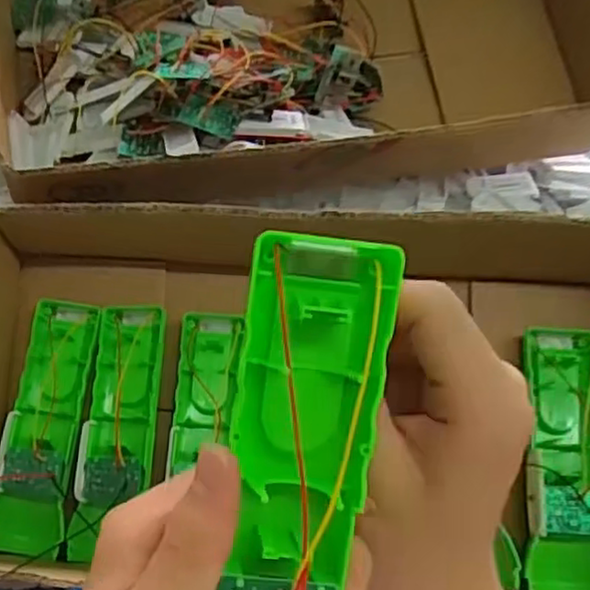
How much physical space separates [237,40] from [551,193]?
0.251 m

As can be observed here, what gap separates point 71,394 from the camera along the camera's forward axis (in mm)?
414

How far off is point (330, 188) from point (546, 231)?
154mm

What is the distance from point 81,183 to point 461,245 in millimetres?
232

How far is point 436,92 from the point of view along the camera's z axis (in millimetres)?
549

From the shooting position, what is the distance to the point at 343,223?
410 mm

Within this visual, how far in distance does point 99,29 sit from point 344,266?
0.377m

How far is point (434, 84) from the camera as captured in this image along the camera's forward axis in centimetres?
55.1

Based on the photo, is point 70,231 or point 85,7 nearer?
point 70,231

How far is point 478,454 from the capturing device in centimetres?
20.9

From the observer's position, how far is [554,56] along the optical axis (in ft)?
1.818

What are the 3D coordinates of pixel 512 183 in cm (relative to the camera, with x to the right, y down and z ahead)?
(15.4, -7.7, 54.9)

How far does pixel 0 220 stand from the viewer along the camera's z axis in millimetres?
394

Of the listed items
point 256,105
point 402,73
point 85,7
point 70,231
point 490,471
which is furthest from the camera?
point 402,73

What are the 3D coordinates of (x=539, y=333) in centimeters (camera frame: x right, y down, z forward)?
(15.2, 2.8, 46.8)

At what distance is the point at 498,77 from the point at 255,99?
196 millimetres

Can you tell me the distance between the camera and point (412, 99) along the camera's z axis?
0.543 m

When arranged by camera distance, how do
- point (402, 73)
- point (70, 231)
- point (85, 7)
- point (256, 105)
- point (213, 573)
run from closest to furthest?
point (213, 573), point (70, 231), point (256, 105), point (85, 7), point (402, 73)

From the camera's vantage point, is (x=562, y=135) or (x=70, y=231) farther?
(x=562, y=135)

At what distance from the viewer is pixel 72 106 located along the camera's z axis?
49.1 cm

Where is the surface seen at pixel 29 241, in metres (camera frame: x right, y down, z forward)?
(-0.162, -0.033, 0.405)

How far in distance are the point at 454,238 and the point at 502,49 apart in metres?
0.215

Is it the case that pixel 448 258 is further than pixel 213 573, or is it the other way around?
pixel 448 258
